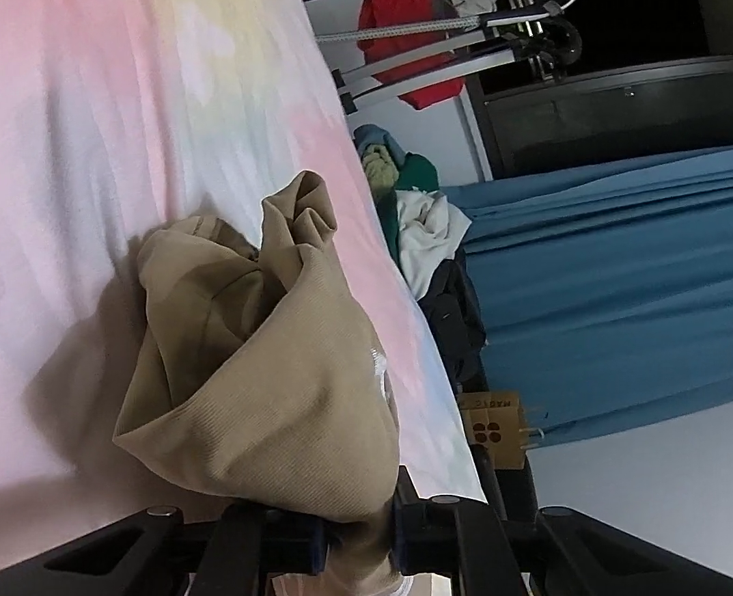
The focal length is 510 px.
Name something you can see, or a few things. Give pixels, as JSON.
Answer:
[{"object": "tan garment", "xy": [267, 385]}]

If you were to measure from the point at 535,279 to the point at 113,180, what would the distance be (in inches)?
75.55

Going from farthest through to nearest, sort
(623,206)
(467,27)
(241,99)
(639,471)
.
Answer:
(639,471)
(623,206)
(467,27)
(241,99)

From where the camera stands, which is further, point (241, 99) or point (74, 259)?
point (241, 99)

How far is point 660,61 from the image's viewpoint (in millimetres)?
1601

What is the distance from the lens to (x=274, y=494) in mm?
97

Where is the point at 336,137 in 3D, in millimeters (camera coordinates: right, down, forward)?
(-34, -184, 567)

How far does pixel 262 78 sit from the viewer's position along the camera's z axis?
1.298ft

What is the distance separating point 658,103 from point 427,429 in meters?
1.777

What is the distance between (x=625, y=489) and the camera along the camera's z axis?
1957 mm

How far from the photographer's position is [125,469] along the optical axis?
15.9 cm

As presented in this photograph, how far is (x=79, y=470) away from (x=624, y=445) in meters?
2.509

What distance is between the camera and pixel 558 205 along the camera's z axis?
174.7cm

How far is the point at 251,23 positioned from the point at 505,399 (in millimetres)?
1909

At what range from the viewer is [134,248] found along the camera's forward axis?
201 millimetres

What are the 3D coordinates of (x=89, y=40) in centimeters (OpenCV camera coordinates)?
(-12.7, -12.4, 19.2)

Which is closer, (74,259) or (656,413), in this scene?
(74,259)

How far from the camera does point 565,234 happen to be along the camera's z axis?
5.972 feet
